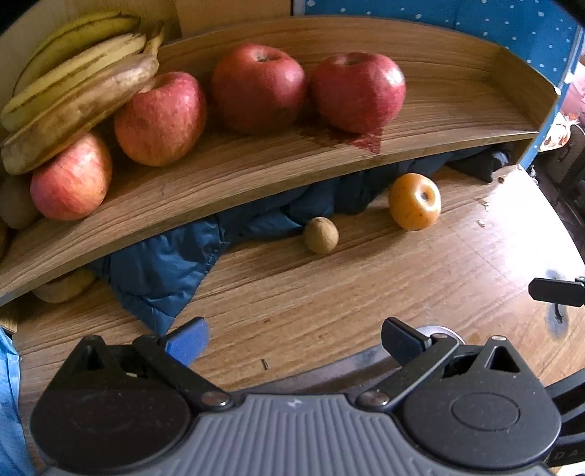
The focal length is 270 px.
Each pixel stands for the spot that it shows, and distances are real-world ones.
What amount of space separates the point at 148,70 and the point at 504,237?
13.27 inches

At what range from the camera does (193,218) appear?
16.3 cm

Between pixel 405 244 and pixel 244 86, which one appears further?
pixel 405 244

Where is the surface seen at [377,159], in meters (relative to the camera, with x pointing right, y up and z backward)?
(0.058, 0.068, -0.178)

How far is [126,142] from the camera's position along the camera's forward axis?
0.136 meters

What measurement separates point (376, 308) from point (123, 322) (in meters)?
0.205

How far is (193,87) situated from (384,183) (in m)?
0.165

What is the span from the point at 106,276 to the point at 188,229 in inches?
3.46

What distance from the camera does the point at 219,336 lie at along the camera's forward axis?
0.607ft

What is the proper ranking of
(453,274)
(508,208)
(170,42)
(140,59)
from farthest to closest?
(508,208) → (453,274) → (170,42) → (140,59)

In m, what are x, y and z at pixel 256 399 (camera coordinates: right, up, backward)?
(-0.010, -0.037, -0.063)

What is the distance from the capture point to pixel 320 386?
0.519ft

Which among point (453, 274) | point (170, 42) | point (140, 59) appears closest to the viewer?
point (140, 59)

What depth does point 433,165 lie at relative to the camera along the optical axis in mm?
234

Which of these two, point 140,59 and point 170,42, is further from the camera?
point 170,42

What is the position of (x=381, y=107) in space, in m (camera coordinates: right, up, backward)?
(0.055, 0.095, -0.150)

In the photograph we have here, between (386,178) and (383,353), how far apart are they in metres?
0.138

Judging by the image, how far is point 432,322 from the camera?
0.188 m

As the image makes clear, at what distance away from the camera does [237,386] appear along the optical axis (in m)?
0.169

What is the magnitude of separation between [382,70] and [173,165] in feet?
0.506

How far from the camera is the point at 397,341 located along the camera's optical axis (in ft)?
0.368

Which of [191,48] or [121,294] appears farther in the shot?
[121,294]

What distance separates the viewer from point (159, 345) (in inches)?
3.58
